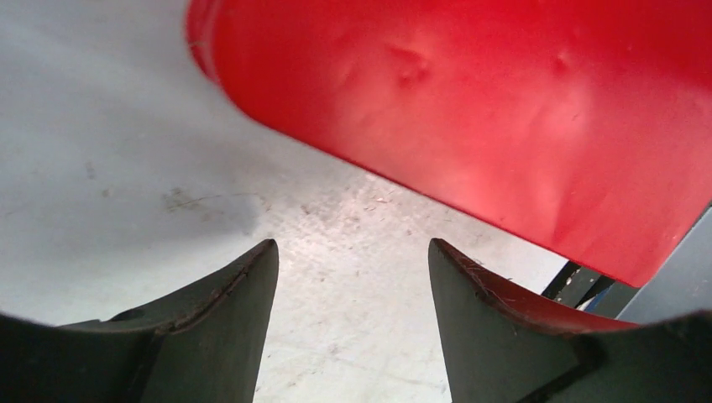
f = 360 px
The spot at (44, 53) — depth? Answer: Approximately 4.2 in.
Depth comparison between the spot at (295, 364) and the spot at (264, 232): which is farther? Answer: The spot at (295, 364), it's more distant.
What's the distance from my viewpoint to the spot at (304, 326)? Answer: Approximately 7.6 in.
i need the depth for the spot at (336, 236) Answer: 7.0 in from the camera.
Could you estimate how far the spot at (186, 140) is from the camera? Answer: About 5.2 in from the camera.
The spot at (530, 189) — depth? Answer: It's about 4.7 in away.
